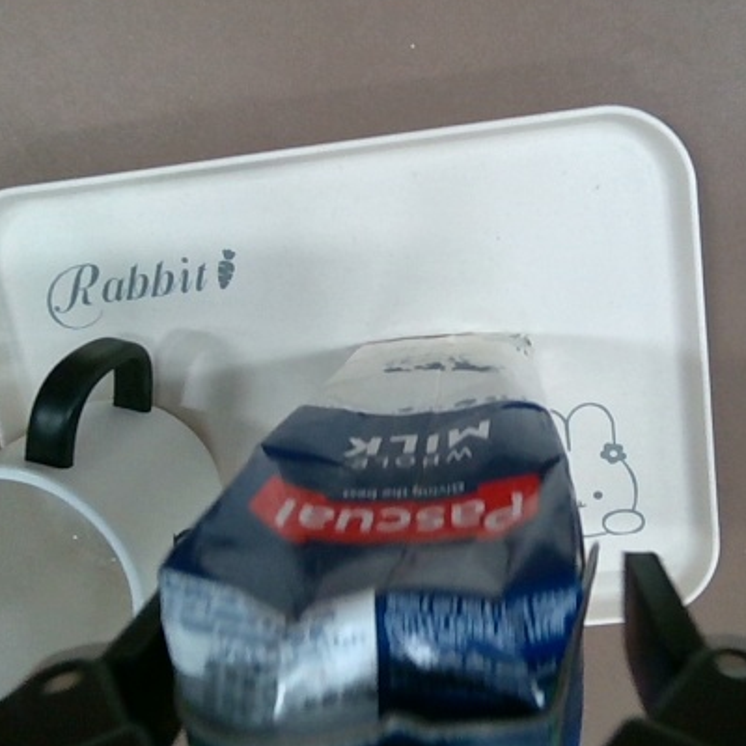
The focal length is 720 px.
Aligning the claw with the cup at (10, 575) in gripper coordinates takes 17 cm left and 6 cm down.
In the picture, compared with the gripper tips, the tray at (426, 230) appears higher.
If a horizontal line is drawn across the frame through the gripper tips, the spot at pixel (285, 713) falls below it.
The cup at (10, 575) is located 22 cm from the end effector's fingertips.
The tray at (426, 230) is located 16 cm from the end effector's fingertips.
